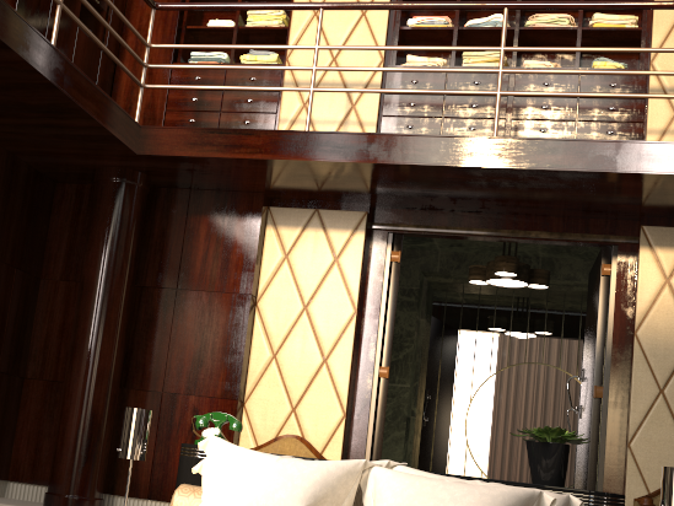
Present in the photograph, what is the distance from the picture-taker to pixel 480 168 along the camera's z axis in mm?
5485

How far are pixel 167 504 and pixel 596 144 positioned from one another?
3018mm

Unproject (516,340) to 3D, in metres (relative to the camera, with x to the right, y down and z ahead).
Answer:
(1.28, 0.63, 7.88)

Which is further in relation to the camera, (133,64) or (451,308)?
(451,308)

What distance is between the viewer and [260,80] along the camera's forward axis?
6701 mm

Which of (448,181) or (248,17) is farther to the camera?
(248,17)

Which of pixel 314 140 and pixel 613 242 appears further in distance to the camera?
pixel 613 242

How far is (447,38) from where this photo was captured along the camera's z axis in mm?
6755

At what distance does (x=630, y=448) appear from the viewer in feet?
18.8

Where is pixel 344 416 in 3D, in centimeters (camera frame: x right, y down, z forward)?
(4, 91, 607)

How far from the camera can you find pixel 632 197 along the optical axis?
224 inches

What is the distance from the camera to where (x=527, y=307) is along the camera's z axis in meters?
7.92

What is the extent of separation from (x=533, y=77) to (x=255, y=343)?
2205 mm

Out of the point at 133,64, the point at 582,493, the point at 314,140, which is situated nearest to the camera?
the point at 582,493

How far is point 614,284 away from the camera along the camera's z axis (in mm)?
6088

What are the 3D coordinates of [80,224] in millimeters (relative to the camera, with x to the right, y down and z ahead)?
(-1565, -176, 6560)

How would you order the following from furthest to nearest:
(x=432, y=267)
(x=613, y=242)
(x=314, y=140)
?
1. (x=432, y=267)
2. (x=613, y=242)
3. (x=314, y=140)

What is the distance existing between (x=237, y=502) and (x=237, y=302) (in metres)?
3.22

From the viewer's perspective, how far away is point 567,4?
5.59 meters

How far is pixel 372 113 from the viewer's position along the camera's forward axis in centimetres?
644

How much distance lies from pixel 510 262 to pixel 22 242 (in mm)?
2919

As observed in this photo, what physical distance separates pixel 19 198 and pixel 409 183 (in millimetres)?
2252

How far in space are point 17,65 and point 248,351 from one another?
2.26m
